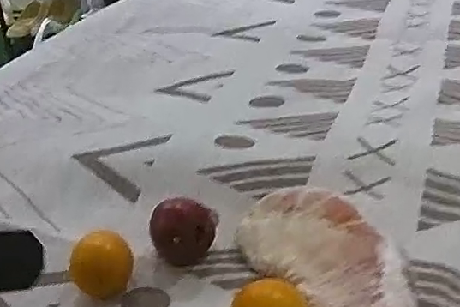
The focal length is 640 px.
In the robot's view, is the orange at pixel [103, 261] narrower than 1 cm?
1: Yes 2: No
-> 2
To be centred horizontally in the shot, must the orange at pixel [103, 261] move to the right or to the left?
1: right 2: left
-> 1
